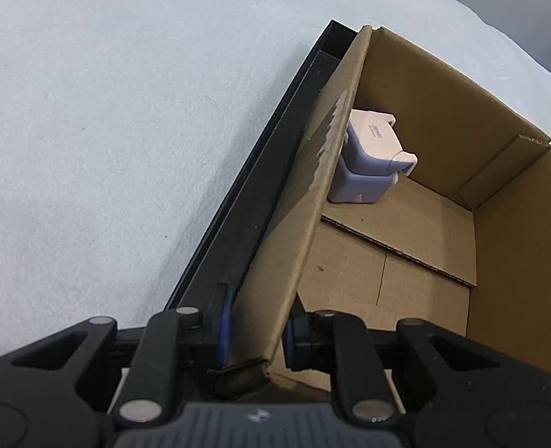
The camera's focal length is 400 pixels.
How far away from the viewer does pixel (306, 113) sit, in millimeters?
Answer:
272 mm
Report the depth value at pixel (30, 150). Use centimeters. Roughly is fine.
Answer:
19 cm
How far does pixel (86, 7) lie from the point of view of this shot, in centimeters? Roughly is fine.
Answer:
25 cm
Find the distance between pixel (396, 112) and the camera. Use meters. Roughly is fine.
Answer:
0.23 m
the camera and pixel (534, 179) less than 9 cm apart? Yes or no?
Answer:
No
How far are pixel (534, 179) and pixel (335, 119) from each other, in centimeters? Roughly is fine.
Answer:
15 cm
